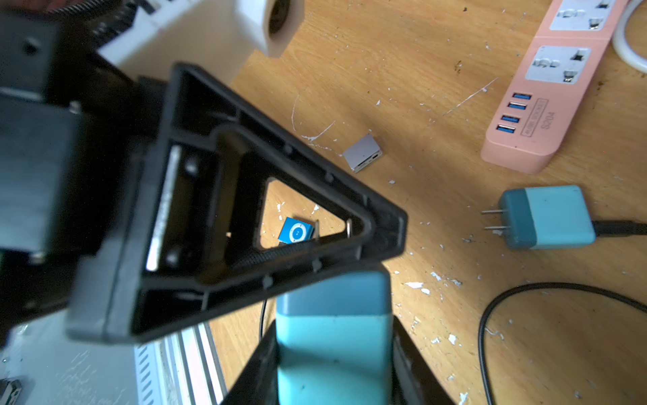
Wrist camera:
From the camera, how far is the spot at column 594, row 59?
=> Looks like 6.9 inches.
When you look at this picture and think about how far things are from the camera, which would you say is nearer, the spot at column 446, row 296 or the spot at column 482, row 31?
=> That's the spot at column 446, row 296.
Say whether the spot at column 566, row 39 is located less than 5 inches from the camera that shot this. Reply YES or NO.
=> NO.
